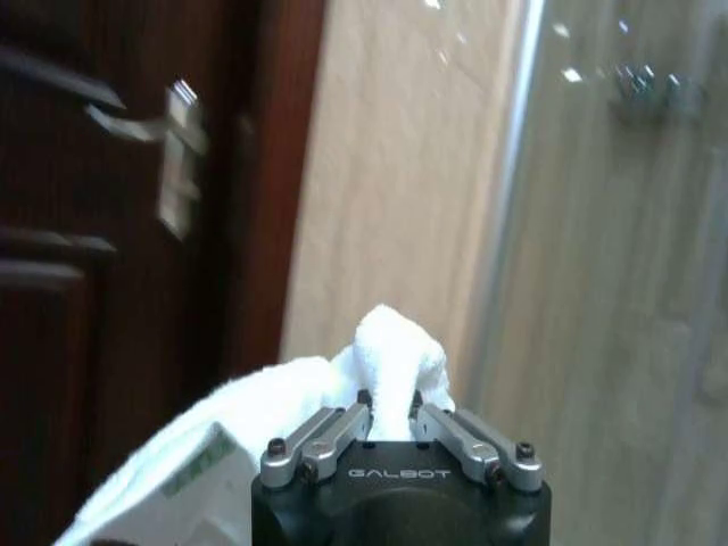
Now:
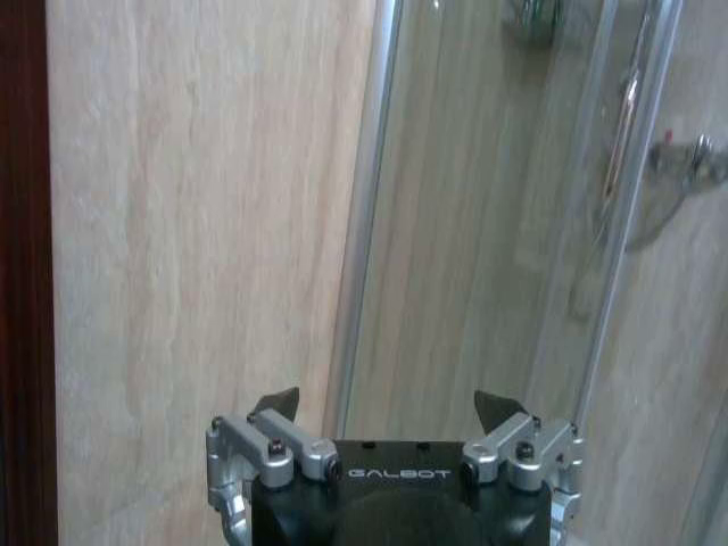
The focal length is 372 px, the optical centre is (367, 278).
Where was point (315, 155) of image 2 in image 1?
[456, 211]
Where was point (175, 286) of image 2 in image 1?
[355, 305]
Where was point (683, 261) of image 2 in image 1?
out of view
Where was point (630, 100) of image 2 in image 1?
out of view
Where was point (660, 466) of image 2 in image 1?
out of view
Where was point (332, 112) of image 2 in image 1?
[471, 175]
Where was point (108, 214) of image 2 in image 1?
[323, 240]
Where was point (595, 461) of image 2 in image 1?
out of view
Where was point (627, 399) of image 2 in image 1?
out of view
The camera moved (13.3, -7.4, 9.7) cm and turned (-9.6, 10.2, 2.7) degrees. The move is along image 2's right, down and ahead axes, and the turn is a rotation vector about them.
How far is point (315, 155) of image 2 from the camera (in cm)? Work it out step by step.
In image 1: (456, 211)
Lens distortion: small, but non-square pixels can throw off triangulation
Depth ≈ 66.0 cm
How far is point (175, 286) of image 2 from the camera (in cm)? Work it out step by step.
In image 1: (355, 305)
Lens distortion: small
Corrected for the turn = (355, 305) rotated by (9.6, -10.2, -2.7) degrees = (287, 244)
Shift in x = 287 - 175 = 112 px
Pixels from centre = 287 - 367 = -80 px
Depth = (focal length * move right - pixels from centre * move ahead) / shift = (372 * 13.3 - (-80) * 9.7) / 112 = (4947.6 - (-776)) / 112 = 5723.6 / 112 = 51.1 cm
